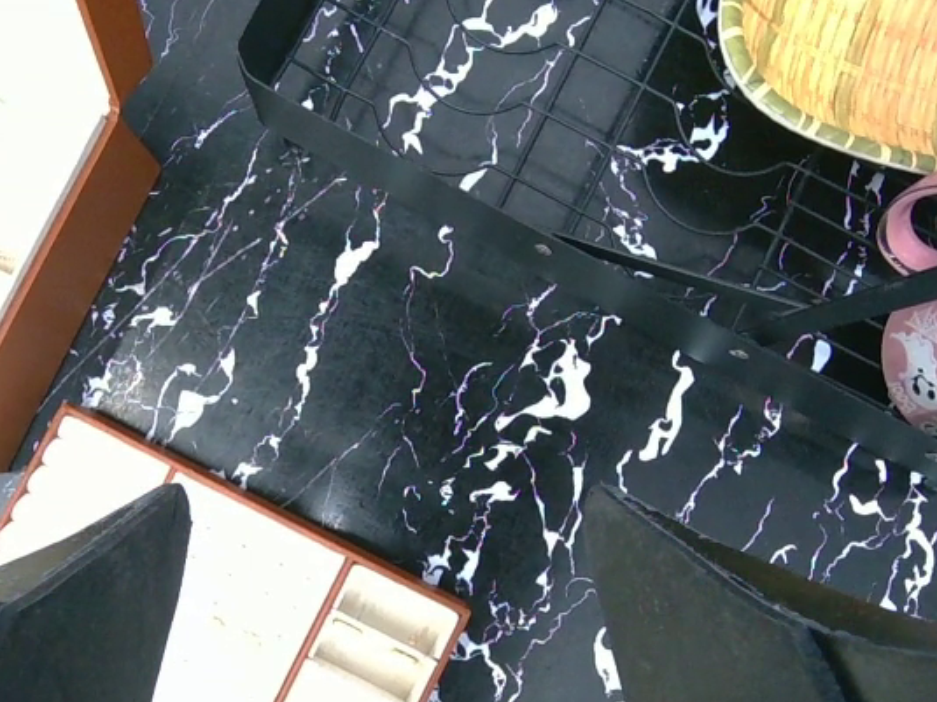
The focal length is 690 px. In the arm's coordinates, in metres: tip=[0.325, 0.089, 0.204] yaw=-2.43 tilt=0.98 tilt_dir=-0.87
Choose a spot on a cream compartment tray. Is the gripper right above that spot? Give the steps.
Cream compartment tray: at (305, 657)
Spot straight below the gripper: (382, 491)
Offset right in the picture ≈ -0.036 m
Offset up in the picture ≈ -0.075 m
Picture right, in the arm's axes = (cos(yaw), sin(yaw)) = (cos(-2.43), sin(-2.43)) = (-0.757, -0.653)
Picture up, in the arm's axes = (-sin(yaw), cos(yaw)) = (0.653, -0.757)
Move = offset right × picture right + offset up × picture up = -0.036 × (-0.757, -0.653) + (-0.075) × (0.653, -0.757) = (-0.022, 0.080) m
Target = tip + move = (0.325, 0.089) + (-0.022, 0.080) = (0.303, 0.169) m
Distance to move = √((-0.022)² + 0.080²) = 0.083 m
Lined up (within 0.02 m)? 0.083 ≥ 0.02, so no
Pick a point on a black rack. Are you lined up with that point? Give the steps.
Black rack: at (592, 144)
Spot straight below the gripper: (382, 491)
Offset right in the picture ≈ 0.109 m
Offset up in the picture ≈ 0.177 m
Picture right, in the arm's axes = (cos(yaw), sin(yaw)) = (cos(-2.43), sin(-2.43)) = (-0.757, -0.653)
Picture up, in the arm's axes = (-sin(yaw), cos(yaw)) = (0.653, -0.757)
Move = offset right × picture right + offset up × picture up = 0.109 × (-0.757, -0.653) + 0.177 × (0.653, -0.757) = (0.033, -0.205) m
Target = tip + move = (0.325, 0.089) + (0.033, -0.205) = (0.358, -0.116) m
Distance to move = √(0.033² + (-0.205)²) = 0.208 m
Lined up (within 0.02 m)? 0.208 ≥ 0.02, so no
